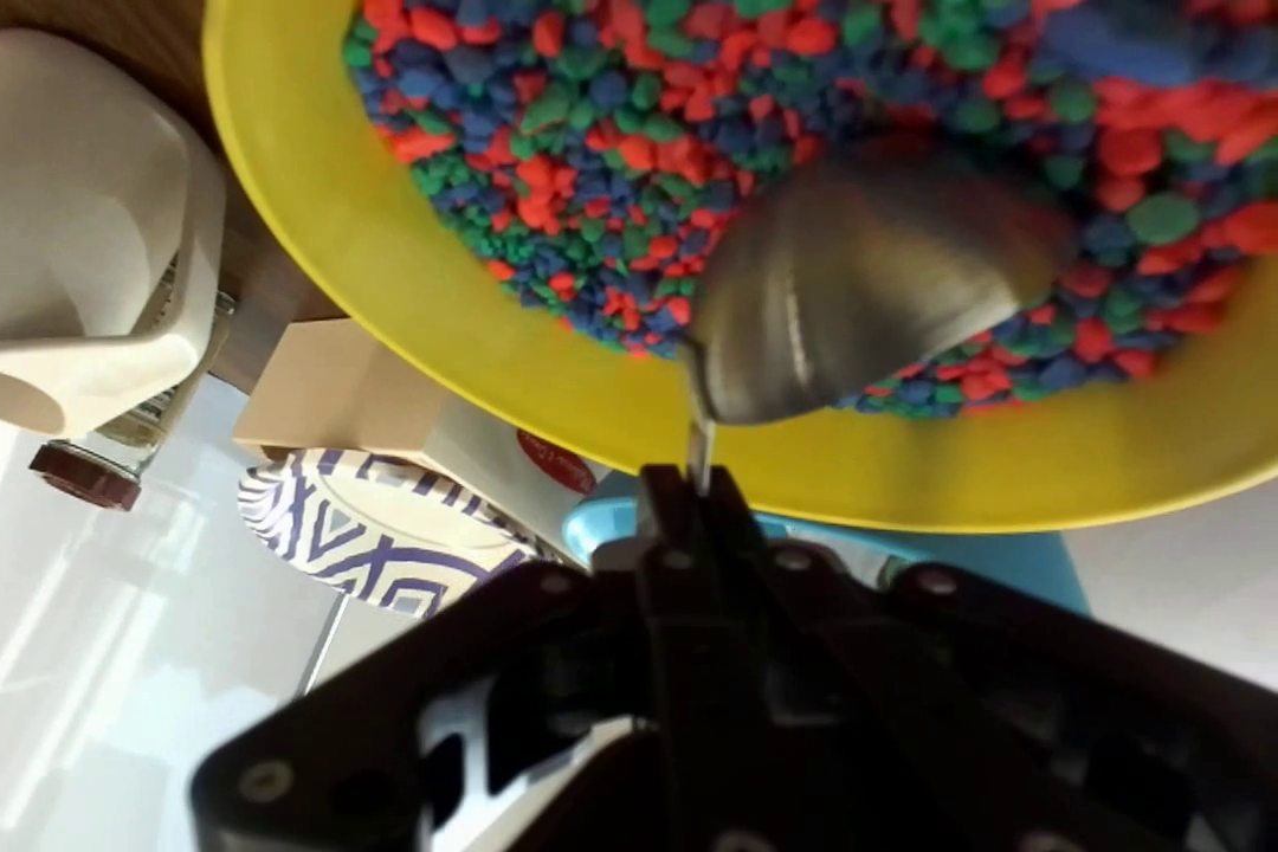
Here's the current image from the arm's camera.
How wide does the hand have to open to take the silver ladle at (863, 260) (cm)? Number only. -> 3.4
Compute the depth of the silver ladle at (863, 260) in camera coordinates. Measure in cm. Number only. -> 12.8
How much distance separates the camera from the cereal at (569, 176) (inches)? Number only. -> 7.0
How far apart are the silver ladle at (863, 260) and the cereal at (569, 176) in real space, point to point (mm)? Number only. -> 70
